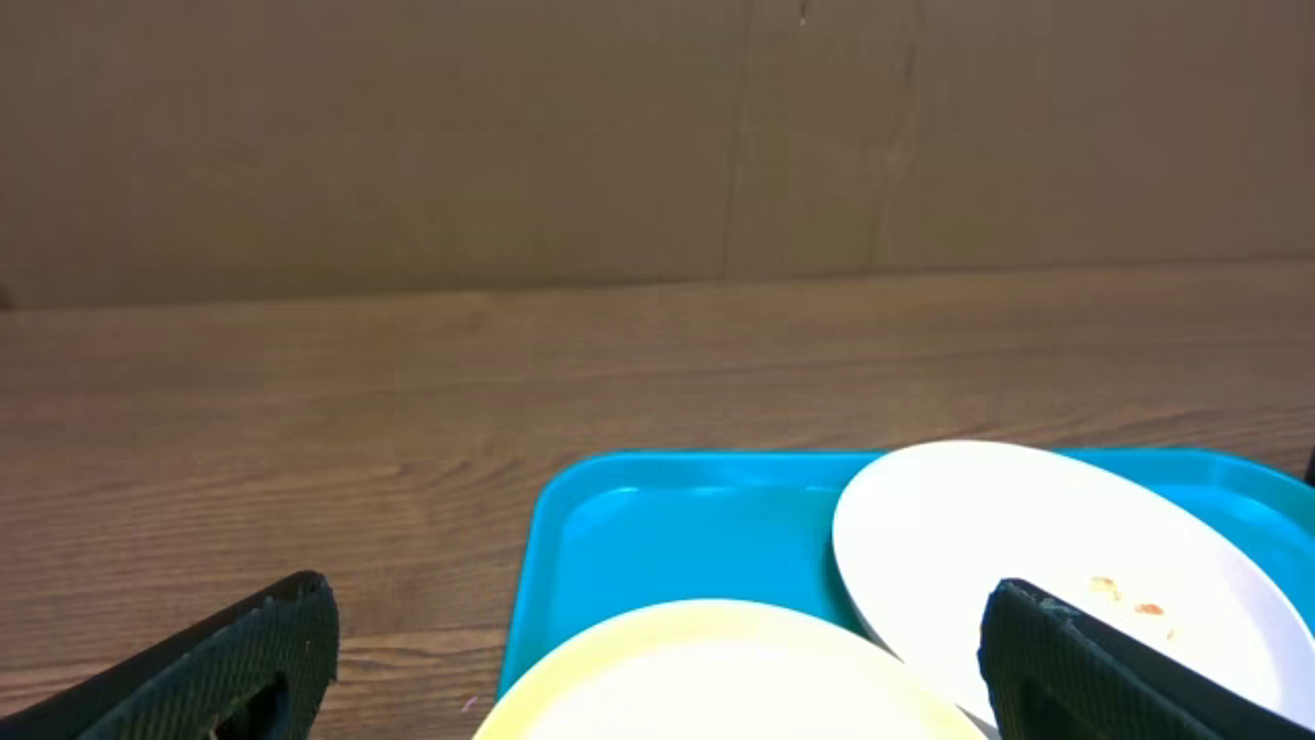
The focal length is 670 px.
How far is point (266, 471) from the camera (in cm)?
37.9
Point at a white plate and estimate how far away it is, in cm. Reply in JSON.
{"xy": [966, 514], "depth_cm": 33.9}
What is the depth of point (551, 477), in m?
0.377
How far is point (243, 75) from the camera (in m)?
0.498
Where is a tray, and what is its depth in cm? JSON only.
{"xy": [664, 525], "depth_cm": 34.1}
